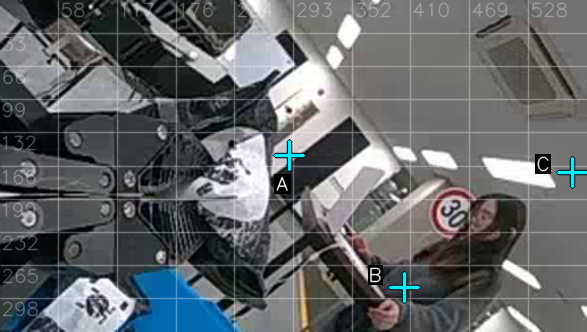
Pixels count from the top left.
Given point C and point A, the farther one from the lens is point A.
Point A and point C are 4.6 m apart.
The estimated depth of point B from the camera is 1.6 m.
